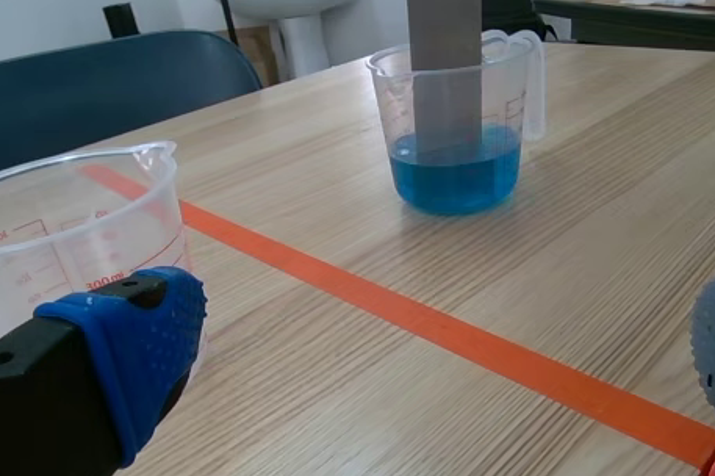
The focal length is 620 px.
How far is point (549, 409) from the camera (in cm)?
22.2
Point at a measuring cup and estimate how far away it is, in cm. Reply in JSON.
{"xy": [456, 126], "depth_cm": 33.2}
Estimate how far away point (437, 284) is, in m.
0.305
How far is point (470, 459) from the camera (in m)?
0.206
